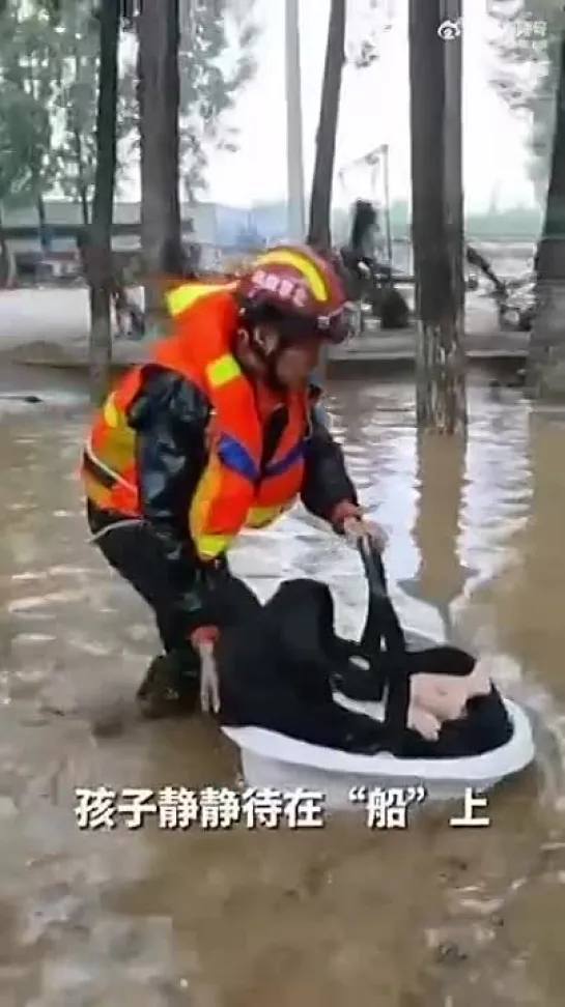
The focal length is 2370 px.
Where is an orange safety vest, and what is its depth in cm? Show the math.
Position in the image: (226, 430)
Edges: (185, 285), (220, 554)
Apparent size = √((220 − 185)² + (554 − 285)²) = 271 px
Actual size ≈ 54.0 cm
Depth = focal length × actual size / apparent size = 2370 × 54.0 / 271 = 472.3 cm
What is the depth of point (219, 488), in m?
4.631
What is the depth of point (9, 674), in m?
5.430
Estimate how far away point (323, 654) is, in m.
4.703
